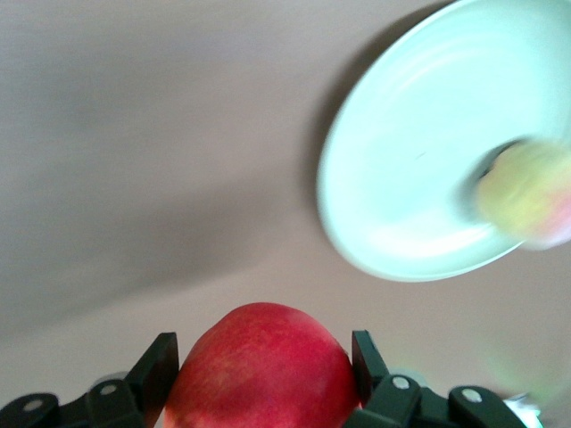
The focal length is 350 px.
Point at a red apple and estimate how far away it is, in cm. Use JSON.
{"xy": [268, 367], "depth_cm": 11.5}
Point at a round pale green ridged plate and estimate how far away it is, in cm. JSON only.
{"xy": [475, 80], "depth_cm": 23.8}
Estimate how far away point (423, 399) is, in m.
0.105
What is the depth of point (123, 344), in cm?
33.4
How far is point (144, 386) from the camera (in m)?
0.116
